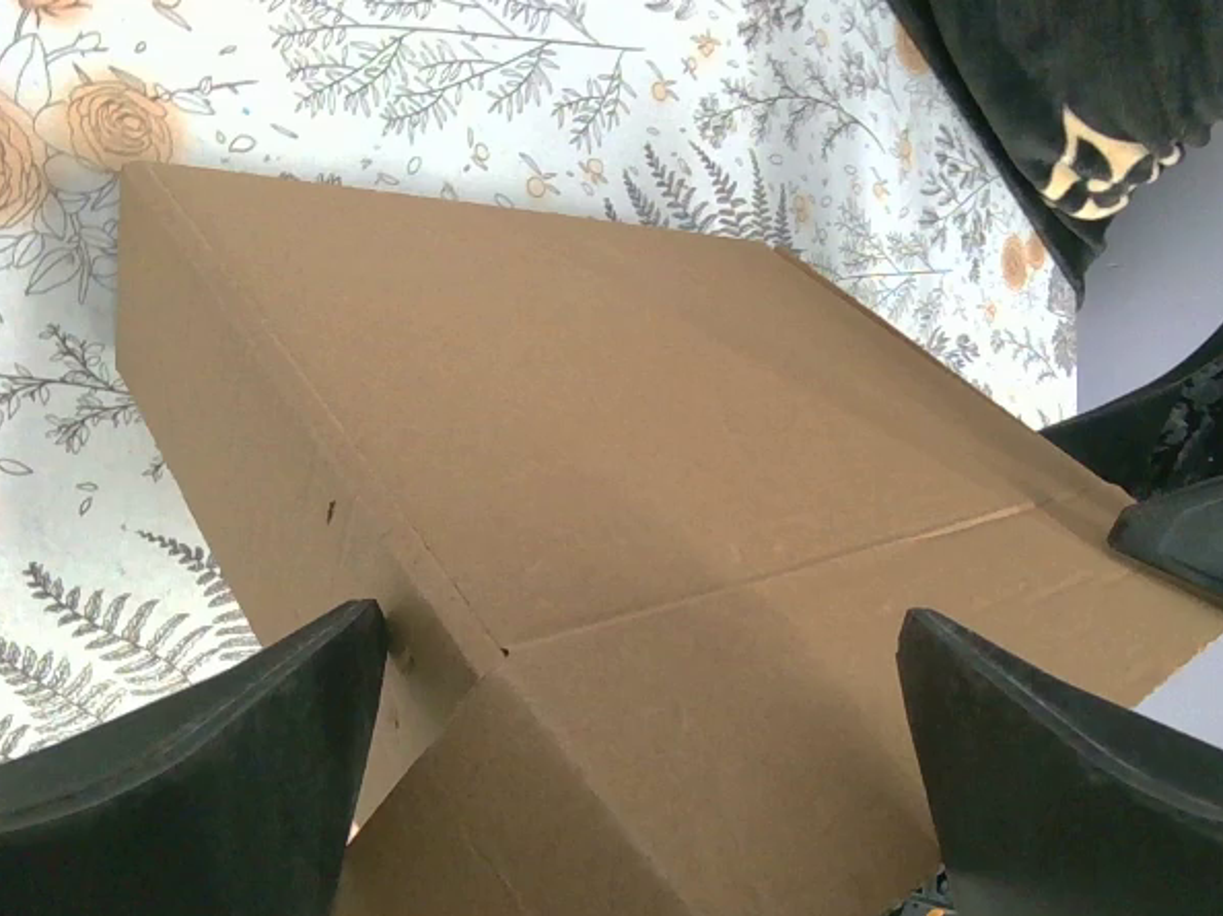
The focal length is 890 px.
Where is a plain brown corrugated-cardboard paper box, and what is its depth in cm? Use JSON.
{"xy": [556, 431], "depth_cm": 18.6}
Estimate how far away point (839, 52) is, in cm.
48.8
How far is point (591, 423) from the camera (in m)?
0.195
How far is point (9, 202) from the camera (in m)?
0.236
